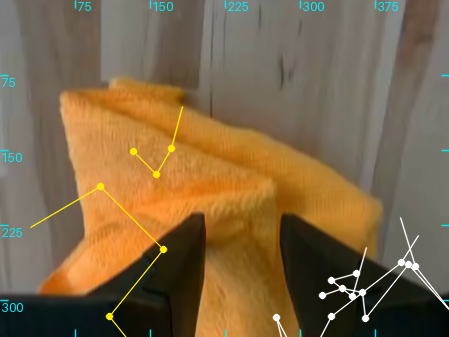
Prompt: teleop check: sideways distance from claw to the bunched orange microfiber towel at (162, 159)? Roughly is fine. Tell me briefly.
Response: Looks like 3 centimeters to the left.

